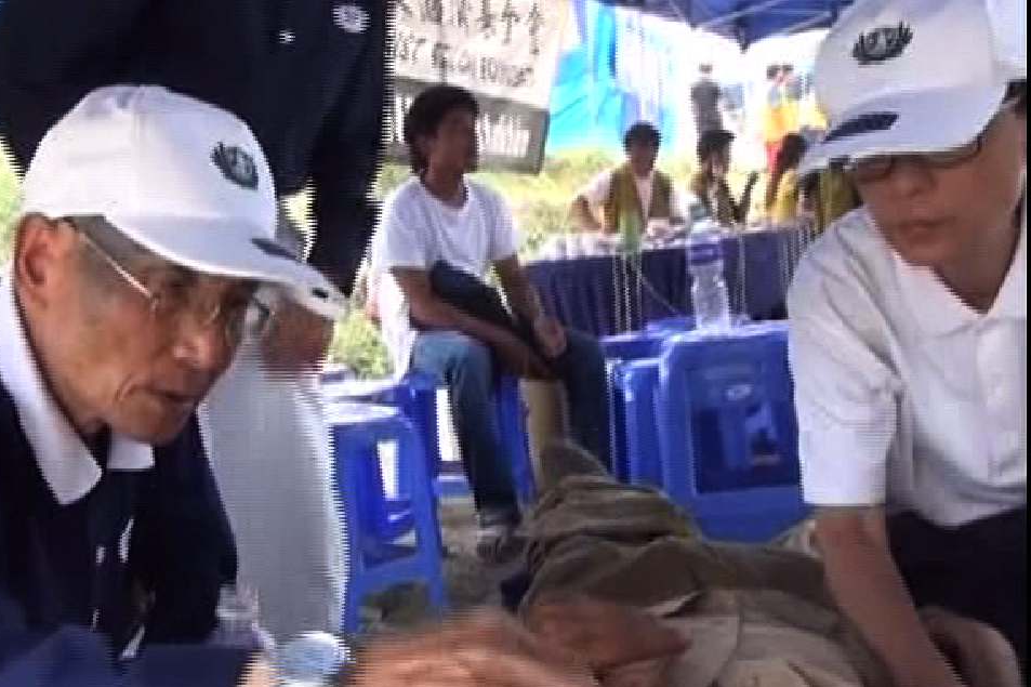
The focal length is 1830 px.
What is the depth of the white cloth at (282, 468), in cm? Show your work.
Opposite edges: (249, 337), (298, 633)
True span ≈ 25.7 cm
Span in the image = √((298 - 249)² + (633 - 337)²) = 300 px
Distance = focal length · true span / span in the image = 1830 · 25.7 / 300 = 156.8 cm
